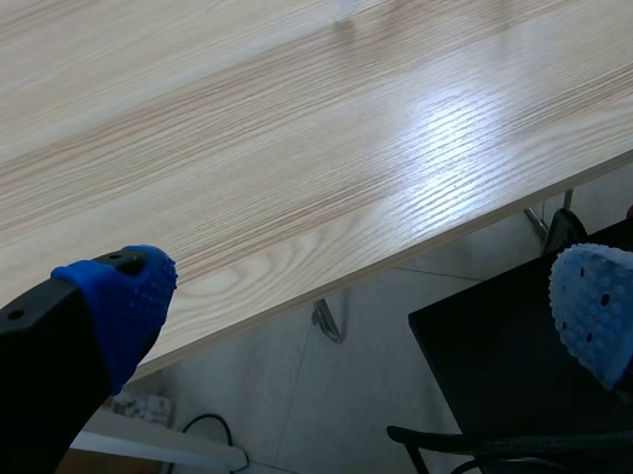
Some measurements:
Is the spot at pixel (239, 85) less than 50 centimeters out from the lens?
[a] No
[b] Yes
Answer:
b
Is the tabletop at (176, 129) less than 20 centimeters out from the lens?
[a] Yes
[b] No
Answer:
b
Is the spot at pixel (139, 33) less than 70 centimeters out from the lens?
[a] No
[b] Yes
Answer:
b
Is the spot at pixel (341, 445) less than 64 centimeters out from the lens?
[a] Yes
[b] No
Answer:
b
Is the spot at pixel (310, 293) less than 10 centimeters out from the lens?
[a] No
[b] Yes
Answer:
a
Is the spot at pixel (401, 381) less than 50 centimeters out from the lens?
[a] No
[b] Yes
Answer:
a
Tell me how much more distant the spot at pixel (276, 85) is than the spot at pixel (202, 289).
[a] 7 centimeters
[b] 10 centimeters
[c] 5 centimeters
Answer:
a
